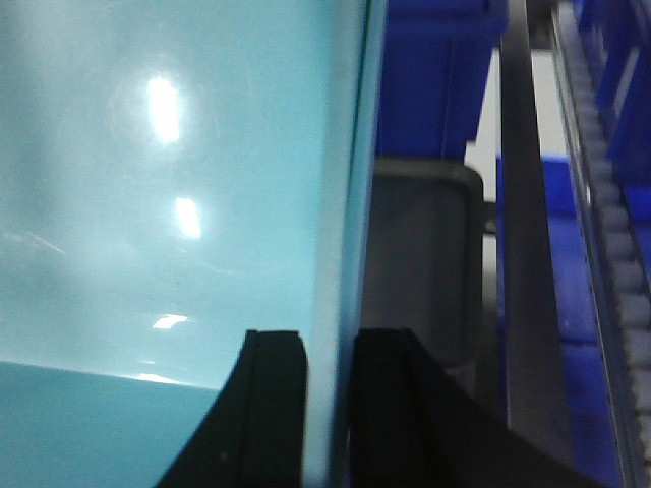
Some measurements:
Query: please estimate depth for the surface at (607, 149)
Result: About 0.554 metres from the camera.
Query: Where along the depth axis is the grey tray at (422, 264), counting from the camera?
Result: That's 0.477 metres.
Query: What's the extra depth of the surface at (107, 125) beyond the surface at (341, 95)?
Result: Roughly 0.094 metres farther from the camera.
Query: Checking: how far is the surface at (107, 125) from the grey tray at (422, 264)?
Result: Around 0.335 metres.
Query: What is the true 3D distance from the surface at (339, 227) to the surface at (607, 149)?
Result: 0.544 metres or so.
